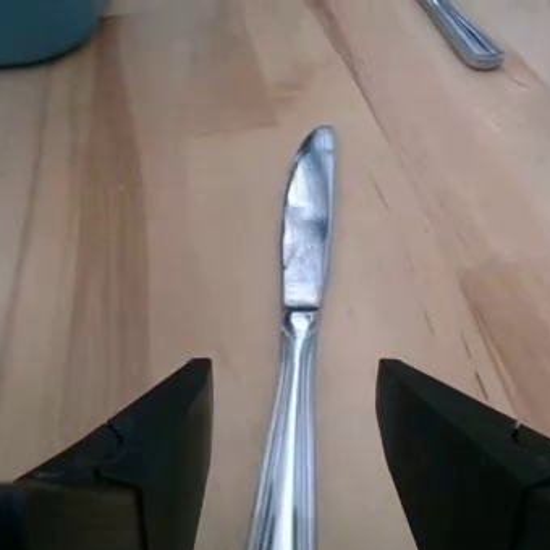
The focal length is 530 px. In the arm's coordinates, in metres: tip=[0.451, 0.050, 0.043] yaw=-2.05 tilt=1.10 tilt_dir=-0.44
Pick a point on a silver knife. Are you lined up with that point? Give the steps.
Silver knife: at (283, 549)
Spot straight below the gripper: (302, 470)
Offset right in the picture ≈ -0.006 m
Offset up in the picture ≈ -0.020 m
Picture right, in the arm's axes = (cos(yaw), sin(yaw)) = (cos(-2.05), sin(-2.05)) = (-0.461, -0.887)
Picture up, in the arm's axes = (-sin(yaw), cos(yaw)) = (0.887, -0.461)
Move = offset right · picture right + offset up · picture up = -0.006 · (-0.461, -0.887) + (-0.020) · (0.887, -0.461) = (-0.015, 0.015) m
Goal = tip + move = (0.451, 0.050) + (-0.015, 0.015) = (0.436, 0.065) m
Distance to move = √((-0.015)² + 0.015²) = 0.021 m
Lined up (within 0.02 m)? 0.021 ≥ 0.02, so no
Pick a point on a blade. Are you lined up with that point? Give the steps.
Blade: at (313, 180)
Spot straight below the gripper: (302, 470)
Offset right in the picture ≈ 0.013 m
Offset up in the picture ≈ 0.121 m
Picture right, in the arm's axes = (cos(yaw), sin(yaw)) = (cos(-2.05), sin(-2.05)) = (-0.461, -0.887)
Picture up, in the arm's axes = (-sin(yaw), cos(yaw)) = (0.887, -0.461)
Move = offset right · picture right + offset up · picture up = 0.013 · (-0.461, -0.887) + 0.121 · (0.887, -0.461) = (0.101, -0.067) m
Goal = tip + move = (0.451, 0.050) + (0.101, -0.067) = (0.552, -0.017) m
Distance to move = √(0.101² + (-0.067)²) = 0.121 m
Lined up (within 0.02 m)? 0.121 ≥ 0.02, so no
